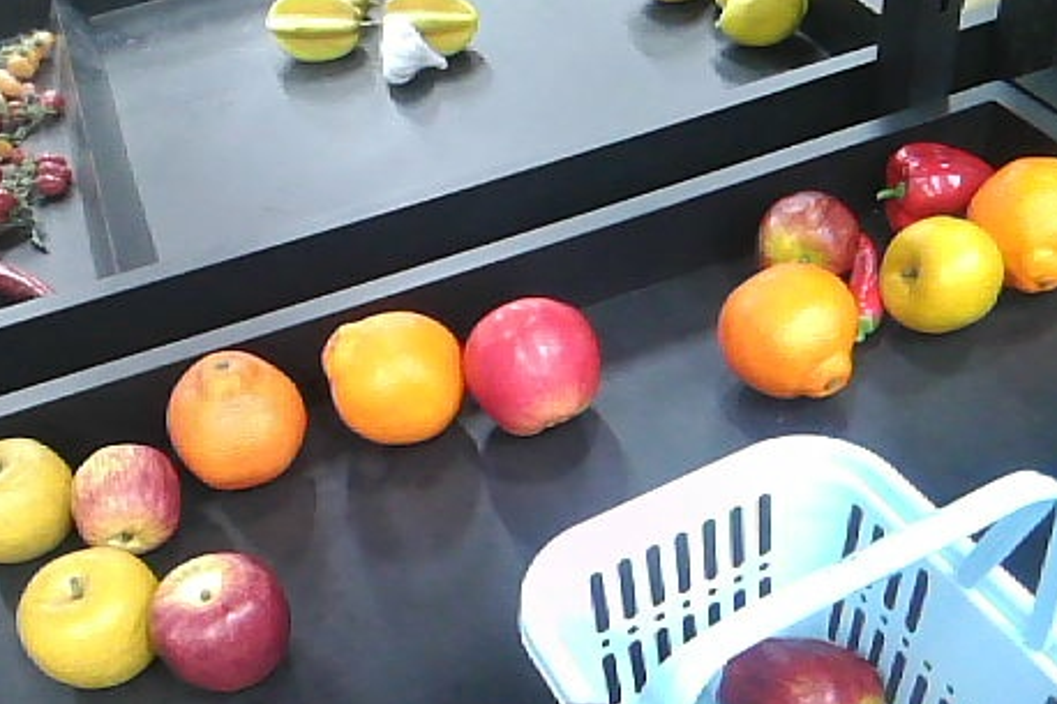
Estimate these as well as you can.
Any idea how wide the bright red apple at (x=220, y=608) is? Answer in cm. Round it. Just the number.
8

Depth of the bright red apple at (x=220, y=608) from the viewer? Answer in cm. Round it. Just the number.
65

